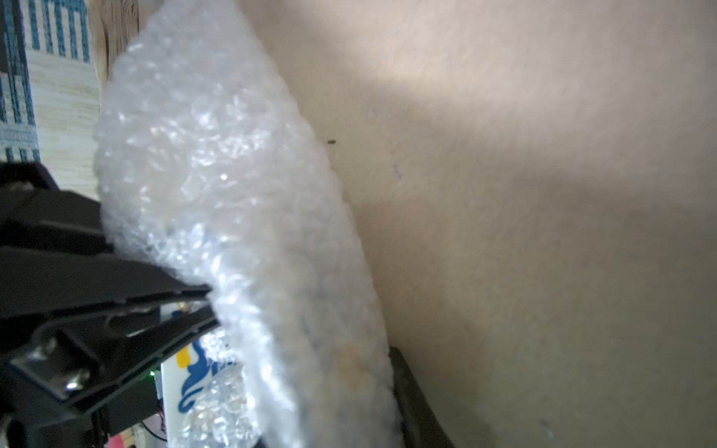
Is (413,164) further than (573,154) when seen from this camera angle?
Yes

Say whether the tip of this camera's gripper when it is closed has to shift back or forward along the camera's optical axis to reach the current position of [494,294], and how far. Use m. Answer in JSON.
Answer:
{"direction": "back", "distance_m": 0.022}

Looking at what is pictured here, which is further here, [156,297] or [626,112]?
[156,297]

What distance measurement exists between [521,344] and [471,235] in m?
0.031

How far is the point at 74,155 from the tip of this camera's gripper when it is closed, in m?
0.670

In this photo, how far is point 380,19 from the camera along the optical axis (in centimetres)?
8.5

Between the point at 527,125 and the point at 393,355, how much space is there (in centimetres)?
7.8

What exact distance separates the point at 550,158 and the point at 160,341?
0.474 feet

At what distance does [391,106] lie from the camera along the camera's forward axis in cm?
8.6

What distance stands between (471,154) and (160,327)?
13.1 cm

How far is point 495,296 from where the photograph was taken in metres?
0.073

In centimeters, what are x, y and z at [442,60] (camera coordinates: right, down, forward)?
(2.6, -4.4, 7.4)

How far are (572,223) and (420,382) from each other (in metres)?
0.070

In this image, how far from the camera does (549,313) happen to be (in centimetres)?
6.5

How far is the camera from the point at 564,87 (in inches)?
2.28

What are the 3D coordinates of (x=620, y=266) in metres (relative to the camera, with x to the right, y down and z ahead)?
(0.059, 0.009, 0.056)

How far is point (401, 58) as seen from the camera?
3.21 inches

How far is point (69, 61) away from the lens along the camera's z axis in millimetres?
434

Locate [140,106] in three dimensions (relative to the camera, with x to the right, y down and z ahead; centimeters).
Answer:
(-6.1, -3.1, 7.2)

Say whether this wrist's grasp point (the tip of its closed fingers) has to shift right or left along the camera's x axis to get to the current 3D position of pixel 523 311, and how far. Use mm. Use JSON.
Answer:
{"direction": "right", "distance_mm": 46}

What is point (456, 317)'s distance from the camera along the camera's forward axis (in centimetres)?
8.2

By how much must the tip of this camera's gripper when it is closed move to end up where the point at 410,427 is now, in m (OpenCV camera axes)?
(0.014, -0.002, -0.032)

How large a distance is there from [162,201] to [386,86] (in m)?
0.077

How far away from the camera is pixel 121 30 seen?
305 millimetres

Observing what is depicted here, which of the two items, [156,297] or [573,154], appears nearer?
[573,154]
